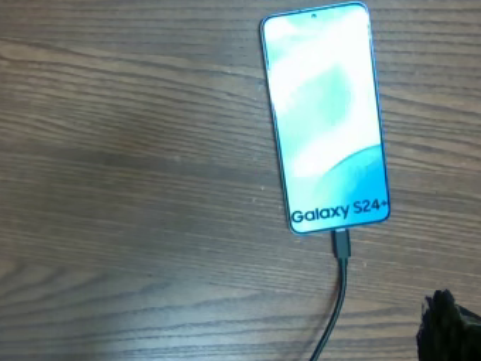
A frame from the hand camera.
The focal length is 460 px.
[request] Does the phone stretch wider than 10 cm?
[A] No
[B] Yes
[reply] [A] No
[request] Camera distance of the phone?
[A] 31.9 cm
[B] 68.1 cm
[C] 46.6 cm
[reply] [A] 31.9 cm
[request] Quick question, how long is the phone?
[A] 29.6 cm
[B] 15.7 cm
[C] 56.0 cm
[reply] [B] 15.7 cm
